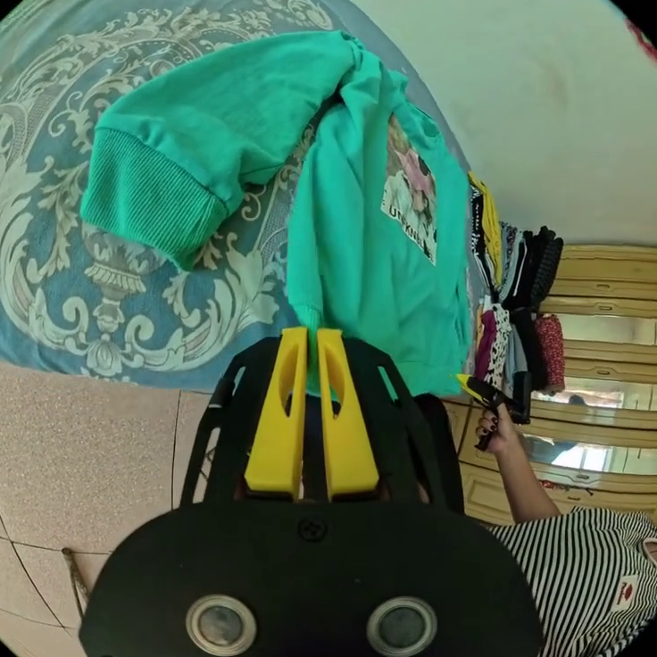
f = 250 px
**How far off is pixel (473, 465) from whoever took this picture?**
149.3 cm

**How far does pixel (214, 337) lie from the point of view of this shot?**
20.0 cm

**From the camera, how far is pixel (249, 320)?**
22.2 cm

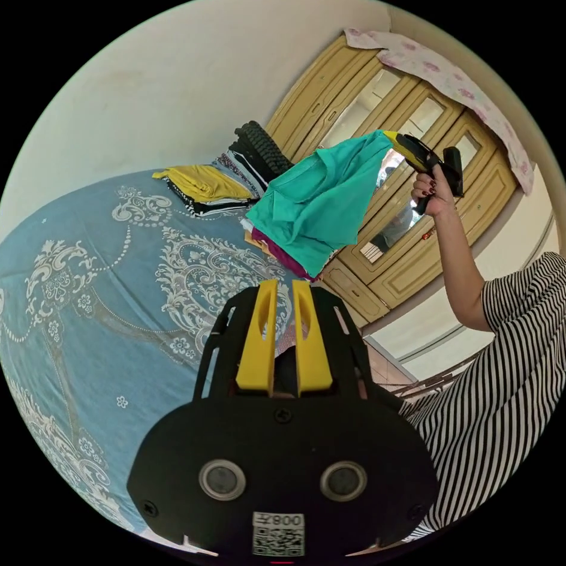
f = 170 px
**How far off is pixel (156, 353) from whoever took this picture?**
28.6 cm

**How far does pixel (402, 237) lie from the point of view of this shot?**
117.7 cm

**From the camera, how far is pixel (226, 292)?**
48.6 cm

